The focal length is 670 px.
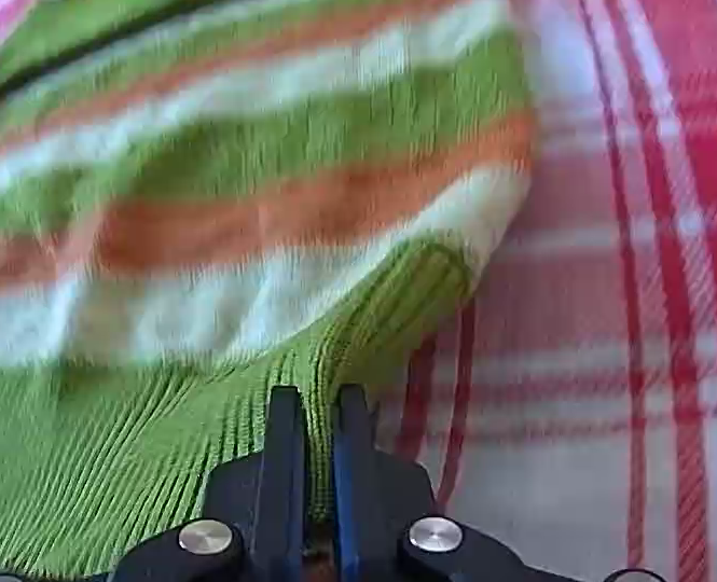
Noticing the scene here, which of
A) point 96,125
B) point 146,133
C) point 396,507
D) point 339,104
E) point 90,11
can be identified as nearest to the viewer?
point 396,507

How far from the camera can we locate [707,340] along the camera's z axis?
0.148 metres

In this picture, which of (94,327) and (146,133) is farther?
(146,133)

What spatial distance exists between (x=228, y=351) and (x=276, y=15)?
8.41 inches

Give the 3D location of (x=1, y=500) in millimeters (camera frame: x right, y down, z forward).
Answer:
(-117, 73, 191)

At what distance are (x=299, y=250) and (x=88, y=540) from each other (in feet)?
0.358

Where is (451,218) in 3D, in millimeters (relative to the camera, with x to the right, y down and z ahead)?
(25, -19, 176)

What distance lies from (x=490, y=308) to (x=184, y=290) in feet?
0.337

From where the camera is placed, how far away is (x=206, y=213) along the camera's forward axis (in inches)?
9.35

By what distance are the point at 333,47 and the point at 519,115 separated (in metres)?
0.109

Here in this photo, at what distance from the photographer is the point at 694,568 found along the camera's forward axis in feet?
0.385

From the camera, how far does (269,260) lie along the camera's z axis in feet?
0.694

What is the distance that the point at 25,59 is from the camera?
0.434 m

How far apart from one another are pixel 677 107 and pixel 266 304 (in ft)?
0.482

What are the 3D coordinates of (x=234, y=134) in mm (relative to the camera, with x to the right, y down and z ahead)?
(-50, -63, 261)

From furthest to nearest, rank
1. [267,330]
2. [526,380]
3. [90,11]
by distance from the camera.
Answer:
[90,11]
[267,330]
[526,380]

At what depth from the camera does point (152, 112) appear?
29.8 cm

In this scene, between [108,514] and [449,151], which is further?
[449,151]

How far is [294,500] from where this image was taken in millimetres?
92

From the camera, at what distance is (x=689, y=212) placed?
0.560 ft

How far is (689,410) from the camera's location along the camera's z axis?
14.0 centimetres

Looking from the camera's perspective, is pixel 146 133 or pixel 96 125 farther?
pixel 96 125

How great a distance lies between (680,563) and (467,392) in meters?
0.069
